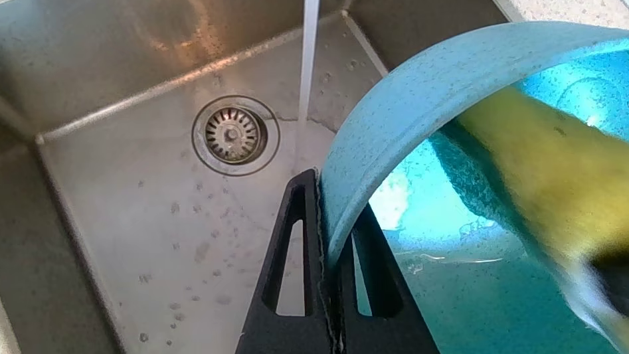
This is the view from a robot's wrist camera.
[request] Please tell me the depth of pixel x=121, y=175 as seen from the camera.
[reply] approximately 54.9 centimetres
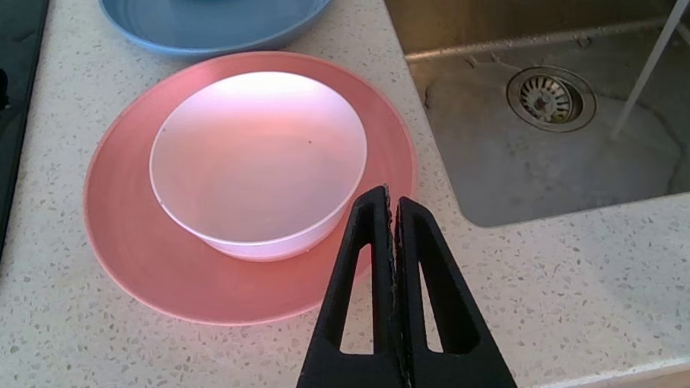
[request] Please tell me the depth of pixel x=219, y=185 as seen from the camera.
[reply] approximately 31.3 centimetres
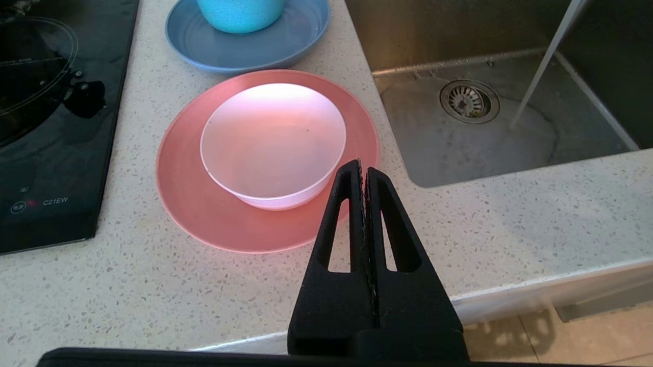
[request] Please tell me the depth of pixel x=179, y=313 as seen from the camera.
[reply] approximately 27.1 centimetres
